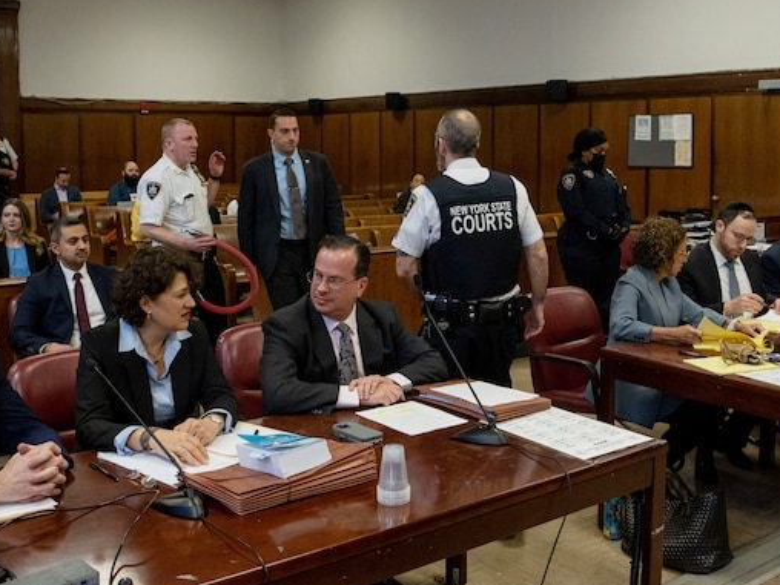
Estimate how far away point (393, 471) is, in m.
1.983
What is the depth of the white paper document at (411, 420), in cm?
259.0
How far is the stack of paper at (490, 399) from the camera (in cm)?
269.7
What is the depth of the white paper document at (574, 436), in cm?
244.1
